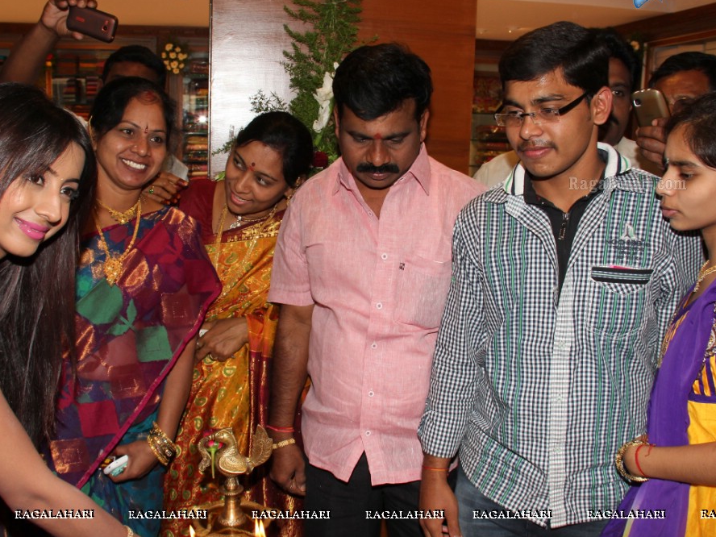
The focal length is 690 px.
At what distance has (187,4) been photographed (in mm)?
7813

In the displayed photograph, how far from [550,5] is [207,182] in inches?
247

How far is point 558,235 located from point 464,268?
23 cm

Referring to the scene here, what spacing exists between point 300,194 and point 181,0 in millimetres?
6475

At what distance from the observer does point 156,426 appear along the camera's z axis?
6.63ft

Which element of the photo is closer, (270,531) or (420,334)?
(420,334)

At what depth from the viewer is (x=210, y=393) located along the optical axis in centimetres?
230

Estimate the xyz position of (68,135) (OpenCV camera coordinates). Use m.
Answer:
(-0.57, -0.26, 1.36)

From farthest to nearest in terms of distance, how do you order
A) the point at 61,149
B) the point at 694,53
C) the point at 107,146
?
1. the point at 694,53
2. the point at 107,146
3. the point at 61,149

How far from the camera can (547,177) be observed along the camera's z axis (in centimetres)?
159

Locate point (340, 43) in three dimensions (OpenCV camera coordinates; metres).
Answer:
(-0.07, -0.85, 2.64)

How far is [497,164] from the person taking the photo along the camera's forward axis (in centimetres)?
336

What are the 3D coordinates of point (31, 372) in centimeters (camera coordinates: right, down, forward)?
(-77, 24, 160)

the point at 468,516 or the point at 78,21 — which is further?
the point at 78,21

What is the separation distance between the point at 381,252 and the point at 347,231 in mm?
127

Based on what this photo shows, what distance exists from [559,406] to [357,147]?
840mm

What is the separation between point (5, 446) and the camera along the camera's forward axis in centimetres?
120

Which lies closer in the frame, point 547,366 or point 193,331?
point 547,366

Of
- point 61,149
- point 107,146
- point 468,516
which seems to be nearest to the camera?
point 61,149

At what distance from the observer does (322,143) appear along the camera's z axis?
2529mm

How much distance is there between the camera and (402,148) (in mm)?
1859

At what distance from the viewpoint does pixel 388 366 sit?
184 centimetres

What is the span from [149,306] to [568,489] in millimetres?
1239
